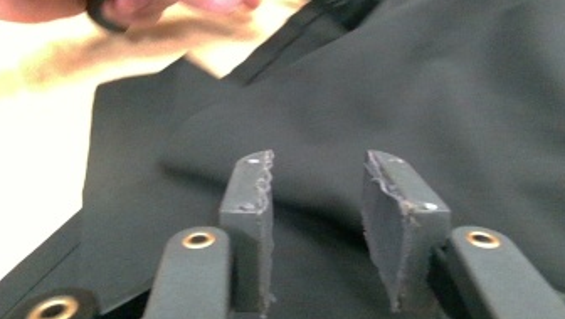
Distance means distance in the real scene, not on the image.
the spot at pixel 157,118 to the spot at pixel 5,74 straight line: 12.2 centimeters
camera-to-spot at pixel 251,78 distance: 20.9 centimeters
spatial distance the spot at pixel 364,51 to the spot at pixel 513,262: 16.5 centimeters
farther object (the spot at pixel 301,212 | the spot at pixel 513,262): The spot at pixel 301,212
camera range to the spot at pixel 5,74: 23.8 centimeters
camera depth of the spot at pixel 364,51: 20.5 centimeters
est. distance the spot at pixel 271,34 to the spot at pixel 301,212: 11.9 centimeters
